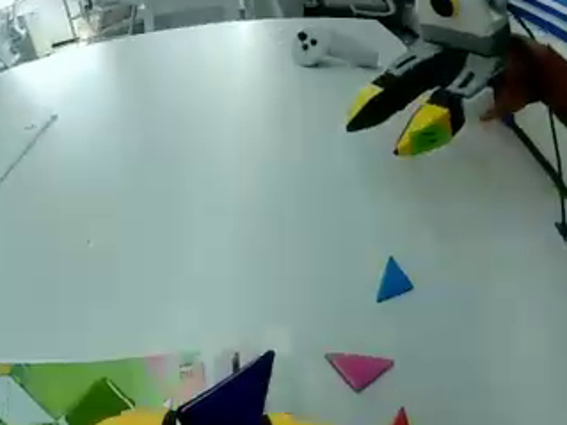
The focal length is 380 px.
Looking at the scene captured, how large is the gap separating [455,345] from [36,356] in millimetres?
268

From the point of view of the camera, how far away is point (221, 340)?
210 millimetres

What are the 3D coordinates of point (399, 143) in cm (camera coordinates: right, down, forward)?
(8.4, -5.0, 25.7)

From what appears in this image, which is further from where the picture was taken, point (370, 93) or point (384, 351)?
point (370, 93)

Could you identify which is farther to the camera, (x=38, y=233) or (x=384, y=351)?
(x=38, y=233)

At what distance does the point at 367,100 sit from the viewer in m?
0.295

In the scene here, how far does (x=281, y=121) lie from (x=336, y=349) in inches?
10.62

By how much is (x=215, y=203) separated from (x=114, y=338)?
0.455 feet

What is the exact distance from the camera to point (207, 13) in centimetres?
175.6

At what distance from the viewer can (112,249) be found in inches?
10.48

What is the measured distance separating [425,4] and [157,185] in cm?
29.3

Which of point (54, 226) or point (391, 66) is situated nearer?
point (54, 226)

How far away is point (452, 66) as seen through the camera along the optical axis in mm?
296

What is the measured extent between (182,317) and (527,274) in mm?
254

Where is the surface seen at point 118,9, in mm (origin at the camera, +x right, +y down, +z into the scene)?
(-992, -1353, 2009)

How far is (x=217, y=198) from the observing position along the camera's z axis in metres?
0.309

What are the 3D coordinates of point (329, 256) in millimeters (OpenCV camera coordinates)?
(33, 30, 259)

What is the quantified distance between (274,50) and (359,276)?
0.492 metres

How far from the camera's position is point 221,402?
0.398ft

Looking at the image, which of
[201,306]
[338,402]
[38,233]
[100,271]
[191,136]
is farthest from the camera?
[191,136]

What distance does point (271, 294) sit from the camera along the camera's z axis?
0.236 meters

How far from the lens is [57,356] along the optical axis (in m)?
0.195

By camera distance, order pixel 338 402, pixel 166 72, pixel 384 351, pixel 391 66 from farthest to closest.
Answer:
1. pixel 166 72
2. pixel 391 66
3. pixel 384 351
4. pixel 338 402
